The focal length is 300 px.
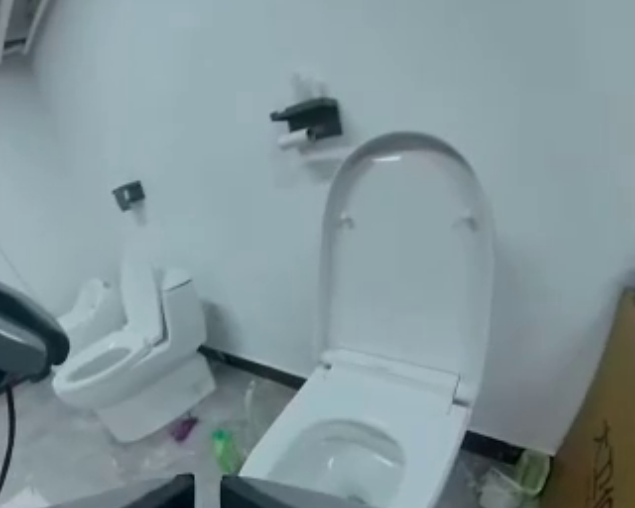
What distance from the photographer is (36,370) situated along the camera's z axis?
116mm

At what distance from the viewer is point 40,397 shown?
4.381ft

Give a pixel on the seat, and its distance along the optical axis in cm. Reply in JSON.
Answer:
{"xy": [409, 266], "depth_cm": 70.4}

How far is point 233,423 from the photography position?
3.843 feet

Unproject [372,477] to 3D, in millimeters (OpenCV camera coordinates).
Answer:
(176, 539, 653)

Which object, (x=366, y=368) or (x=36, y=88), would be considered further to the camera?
(x=36, y=88)

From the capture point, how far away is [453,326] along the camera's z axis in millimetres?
663

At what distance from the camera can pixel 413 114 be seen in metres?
0.82

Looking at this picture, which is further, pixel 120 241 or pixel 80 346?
pixel 120 241

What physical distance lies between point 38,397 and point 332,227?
2290 mm

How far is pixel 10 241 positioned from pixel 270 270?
7.399ft

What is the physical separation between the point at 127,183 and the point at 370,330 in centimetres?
152.3

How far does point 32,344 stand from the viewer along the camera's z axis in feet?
0.38

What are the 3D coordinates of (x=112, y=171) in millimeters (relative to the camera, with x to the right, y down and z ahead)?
(-1249, -604, 1655)

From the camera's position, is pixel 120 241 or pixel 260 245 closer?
pixel 260 245

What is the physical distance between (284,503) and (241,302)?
1384 mm

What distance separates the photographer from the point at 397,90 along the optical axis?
2.695 feet

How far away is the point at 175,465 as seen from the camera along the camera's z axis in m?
0.92
